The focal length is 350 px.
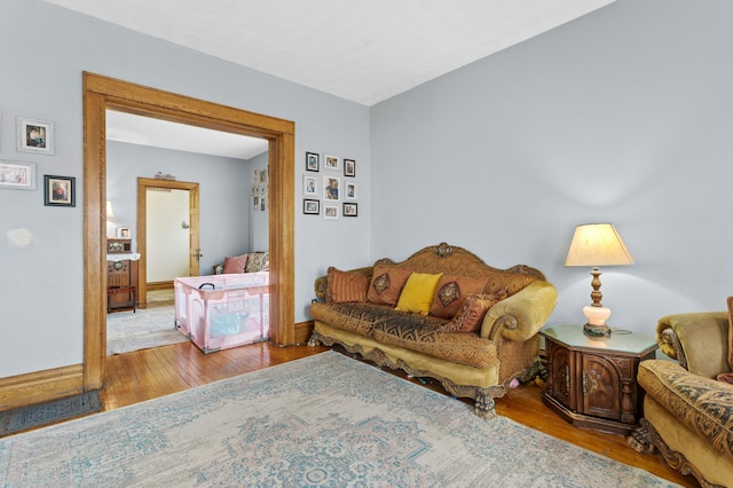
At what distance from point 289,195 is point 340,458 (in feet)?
9.15

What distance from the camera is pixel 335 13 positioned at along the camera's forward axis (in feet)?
9.11

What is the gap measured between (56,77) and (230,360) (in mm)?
2750

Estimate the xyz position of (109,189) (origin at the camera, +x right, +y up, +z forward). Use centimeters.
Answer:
(-441, 93, 605)

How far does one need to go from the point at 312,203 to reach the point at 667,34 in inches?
133

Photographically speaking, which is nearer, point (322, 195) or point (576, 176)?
point (576, 176)

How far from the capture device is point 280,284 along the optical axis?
3996 millimetres

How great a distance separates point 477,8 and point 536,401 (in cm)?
300

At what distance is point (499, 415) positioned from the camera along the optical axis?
2.39m

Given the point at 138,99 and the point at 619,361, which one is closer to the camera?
the point at 619,361

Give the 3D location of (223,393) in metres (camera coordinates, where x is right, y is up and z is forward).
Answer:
(-1.10, -1.15, 2.71)

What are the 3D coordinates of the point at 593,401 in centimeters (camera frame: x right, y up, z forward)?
(142, -98, 219)

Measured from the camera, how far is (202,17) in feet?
9.26

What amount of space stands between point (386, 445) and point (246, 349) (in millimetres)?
2308

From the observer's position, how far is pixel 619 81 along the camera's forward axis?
104 inches

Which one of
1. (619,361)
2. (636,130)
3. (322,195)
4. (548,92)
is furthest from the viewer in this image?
(322,195)

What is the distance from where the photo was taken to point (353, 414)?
7.79 ft

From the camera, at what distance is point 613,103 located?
8.77 feet

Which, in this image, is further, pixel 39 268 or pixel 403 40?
pixel 403 40

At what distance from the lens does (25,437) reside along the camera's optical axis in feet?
6.91

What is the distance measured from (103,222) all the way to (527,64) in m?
3.89

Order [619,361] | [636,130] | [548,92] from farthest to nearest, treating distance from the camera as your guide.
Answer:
[548,92] → [636,130] → [619,361]

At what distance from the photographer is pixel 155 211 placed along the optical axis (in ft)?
28.1
